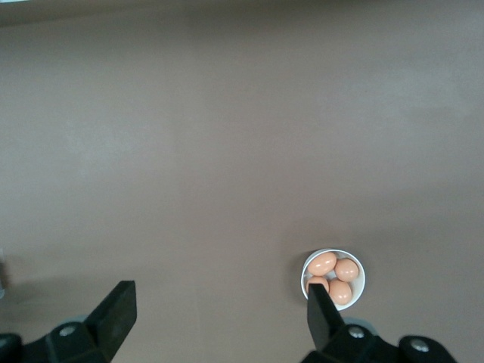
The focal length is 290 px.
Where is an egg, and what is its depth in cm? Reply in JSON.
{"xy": [323, 262], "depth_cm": 54.5}
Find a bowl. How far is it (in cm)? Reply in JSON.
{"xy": [357, 285], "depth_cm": 54.9}
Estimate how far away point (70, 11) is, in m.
0.551
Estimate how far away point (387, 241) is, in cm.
58.1
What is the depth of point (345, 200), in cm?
57.5
